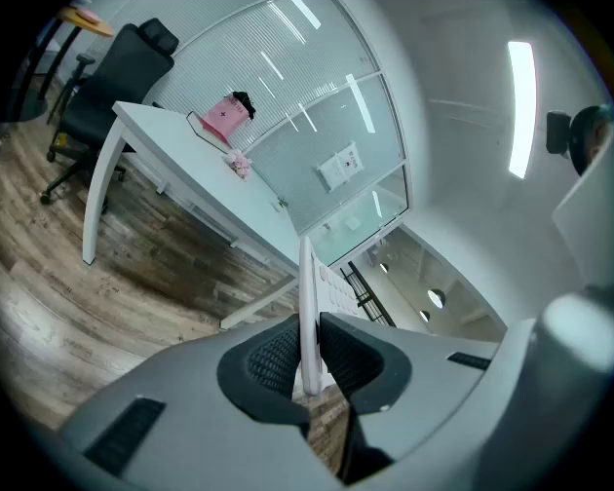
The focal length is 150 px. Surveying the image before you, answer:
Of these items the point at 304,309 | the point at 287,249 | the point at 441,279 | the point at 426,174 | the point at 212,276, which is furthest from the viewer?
the point at 441,279

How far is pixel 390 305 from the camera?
4.742 meters

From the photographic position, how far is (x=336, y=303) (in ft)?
0.471

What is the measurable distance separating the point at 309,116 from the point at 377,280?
17.932 ft

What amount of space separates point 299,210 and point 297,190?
0.851 feet

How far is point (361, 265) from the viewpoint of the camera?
533.2cm

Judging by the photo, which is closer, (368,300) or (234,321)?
(234,321)

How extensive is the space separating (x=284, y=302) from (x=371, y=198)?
6.793 feet

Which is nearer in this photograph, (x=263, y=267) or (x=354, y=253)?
(x=263, y=267)

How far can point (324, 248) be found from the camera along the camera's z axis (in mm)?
2766

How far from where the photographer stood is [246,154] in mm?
1150

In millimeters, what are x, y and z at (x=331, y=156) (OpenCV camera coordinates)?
(260, -944, 1404)

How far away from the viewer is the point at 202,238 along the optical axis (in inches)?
49.20

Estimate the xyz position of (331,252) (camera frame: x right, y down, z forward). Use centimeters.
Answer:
(46.1, 13.6, 270.3)

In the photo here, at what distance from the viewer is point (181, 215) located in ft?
3.746

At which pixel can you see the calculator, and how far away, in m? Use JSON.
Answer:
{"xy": [307, 307], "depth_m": 0.100}

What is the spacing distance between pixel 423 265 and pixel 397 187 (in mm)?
3713

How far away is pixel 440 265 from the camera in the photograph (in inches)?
141.80
